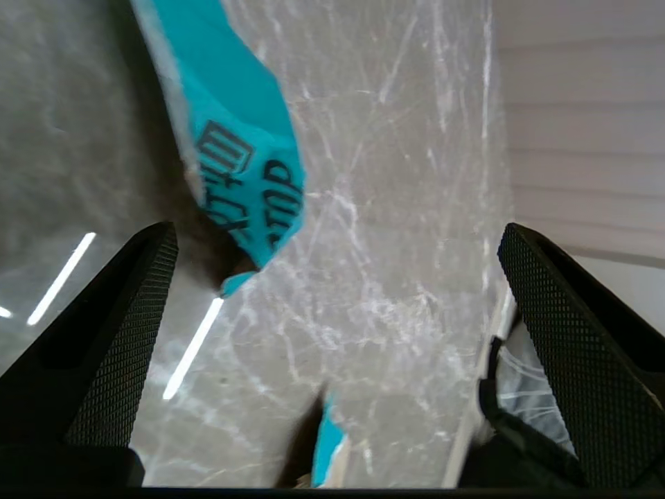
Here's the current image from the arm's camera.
Is the surface at (6,463) more distant from the camera than 7.4 cm? Answer yes or no.
=> No.
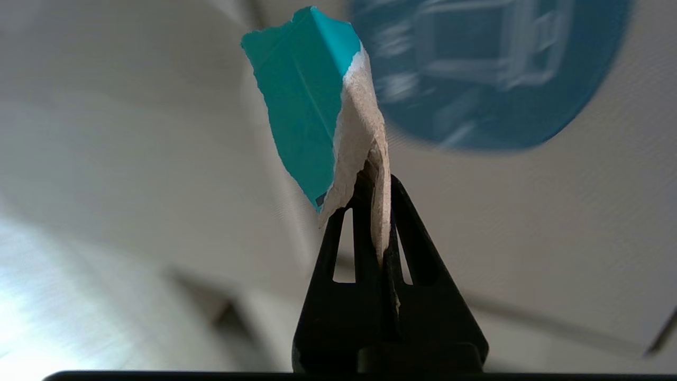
Is the surface at (305,240) more distant from the camera than 40 cm? Answer yes or no.
=> No.
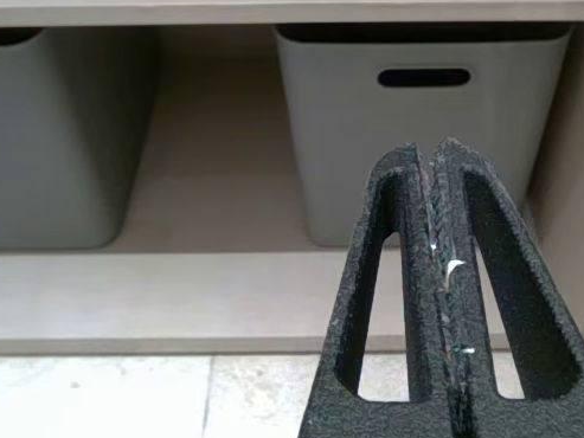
Is the surface at (111,359) more distant from the camera than 200 cm? Answer yes or no.
=> No.
